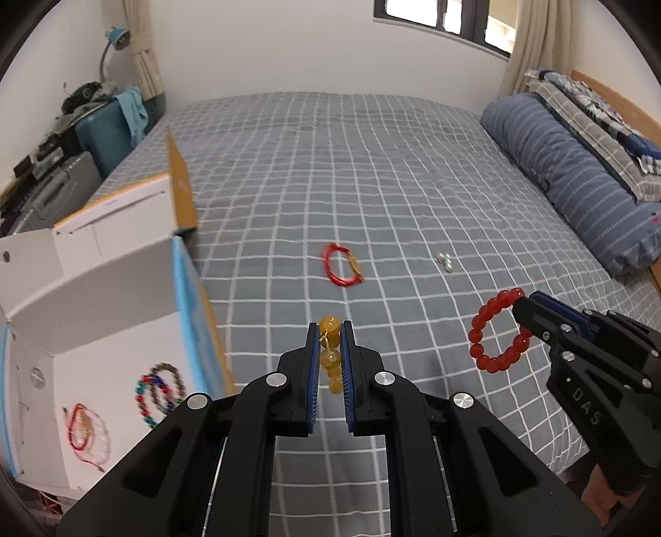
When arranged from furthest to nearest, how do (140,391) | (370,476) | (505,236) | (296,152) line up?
(296,152), (505,236), (140,391), (370,476)

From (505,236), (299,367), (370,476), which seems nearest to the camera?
(299,367)

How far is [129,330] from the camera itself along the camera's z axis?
0.865 ft

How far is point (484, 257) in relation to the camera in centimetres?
38.3

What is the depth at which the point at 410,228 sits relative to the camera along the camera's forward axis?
1.402 ft

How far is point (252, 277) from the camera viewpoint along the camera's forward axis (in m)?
0.337

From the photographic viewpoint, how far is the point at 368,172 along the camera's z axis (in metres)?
0.561

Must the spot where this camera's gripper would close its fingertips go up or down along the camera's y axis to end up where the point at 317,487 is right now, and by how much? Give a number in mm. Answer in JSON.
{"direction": "down", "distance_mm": 173}

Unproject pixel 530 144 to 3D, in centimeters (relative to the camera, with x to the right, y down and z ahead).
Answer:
(70.2, -44.2, 59.2)

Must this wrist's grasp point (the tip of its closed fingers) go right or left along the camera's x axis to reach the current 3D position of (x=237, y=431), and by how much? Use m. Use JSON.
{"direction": "left", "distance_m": 0.022}

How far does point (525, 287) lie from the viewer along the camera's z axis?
342mm

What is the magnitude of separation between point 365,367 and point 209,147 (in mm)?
806

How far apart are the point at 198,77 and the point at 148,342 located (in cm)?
115.4

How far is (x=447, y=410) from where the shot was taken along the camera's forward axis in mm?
61

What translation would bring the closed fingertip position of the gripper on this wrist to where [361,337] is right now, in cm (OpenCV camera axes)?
(3.8, 4.3, 15.8)

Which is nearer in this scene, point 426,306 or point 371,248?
point 426,306

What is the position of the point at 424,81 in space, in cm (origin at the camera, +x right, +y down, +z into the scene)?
(43.0, -86.0, 85.2)

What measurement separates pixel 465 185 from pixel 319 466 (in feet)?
2.191

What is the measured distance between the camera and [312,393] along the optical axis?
72mm

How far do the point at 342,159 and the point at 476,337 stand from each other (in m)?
0.548

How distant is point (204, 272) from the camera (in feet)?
1.111

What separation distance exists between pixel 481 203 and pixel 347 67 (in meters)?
0.825

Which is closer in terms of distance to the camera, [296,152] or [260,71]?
[296,152]

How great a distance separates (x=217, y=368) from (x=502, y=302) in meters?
0.242

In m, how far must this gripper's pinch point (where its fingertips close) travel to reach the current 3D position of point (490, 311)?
0.128

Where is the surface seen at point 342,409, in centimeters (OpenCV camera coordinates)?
(1.4, 14.3, 23.5)

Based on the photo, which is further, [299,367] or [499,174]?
[499,174]
